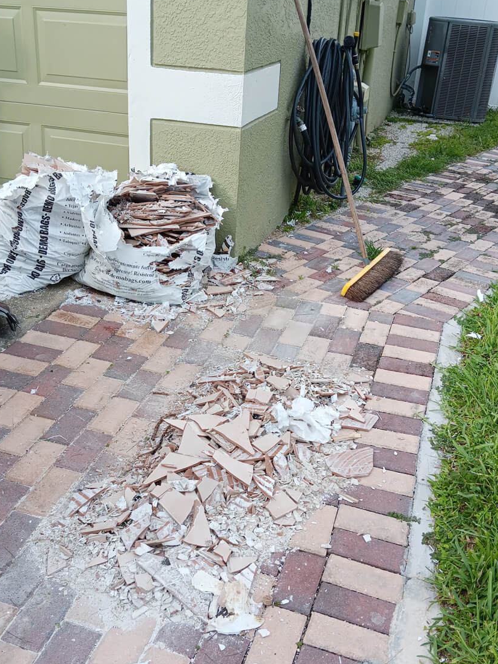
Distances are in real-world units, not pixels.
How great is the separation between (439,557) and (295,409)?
879mm

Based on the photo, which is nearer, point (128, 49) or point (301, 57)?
point (128, 49)

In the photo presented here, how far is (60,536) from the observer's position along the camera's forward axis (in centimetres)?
234

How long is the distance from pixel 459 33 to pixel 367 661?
8.70 m

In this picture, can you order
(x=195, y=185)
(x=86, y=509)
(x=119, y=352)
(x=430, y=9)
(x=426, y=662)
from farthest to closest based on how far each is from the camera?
(x=430, y=9) → (x=195, y=185) → (x=119, y=352) → (x=86, y=509) → (x=426, y=662)

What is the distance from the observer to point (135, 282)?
12.7 feet

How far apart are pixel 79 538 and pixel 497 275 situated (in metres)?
3.22

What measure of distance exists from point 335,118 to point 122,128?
1726 mm

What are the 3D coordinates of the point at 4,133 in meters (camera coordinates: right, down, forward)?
(-1.61, -1.30, 4.86)

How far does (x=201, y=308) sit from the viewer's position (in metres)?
3.91

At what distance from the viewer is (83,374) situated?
129 inches

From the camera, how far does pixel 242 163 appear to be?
416 cm

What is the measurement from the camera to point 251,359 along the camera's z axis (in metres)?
3.43

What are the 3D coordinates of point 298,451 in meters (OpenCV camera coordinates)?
(0.18, 0.45, 2.78)

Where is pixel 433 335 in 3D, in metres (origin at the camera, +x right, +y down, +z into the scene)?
(0.93, 0.02, 3.77)

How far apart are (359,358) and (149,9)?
2.18 m

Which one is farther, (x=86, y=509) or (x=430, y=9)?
(x=430, y=9)

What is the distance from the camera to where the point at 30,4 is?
14.7 feet

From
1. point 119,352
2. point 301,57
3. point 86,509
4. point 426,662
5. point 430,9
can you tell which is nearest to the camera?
point 426,662

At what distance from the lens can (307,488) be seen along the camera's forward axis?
2.63m

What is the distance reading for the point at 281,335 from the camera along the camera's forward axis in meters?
3.68

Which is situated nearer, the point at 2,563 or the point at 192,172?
the point at 2,563

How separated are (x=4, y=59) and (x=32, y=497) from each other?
3240 mm
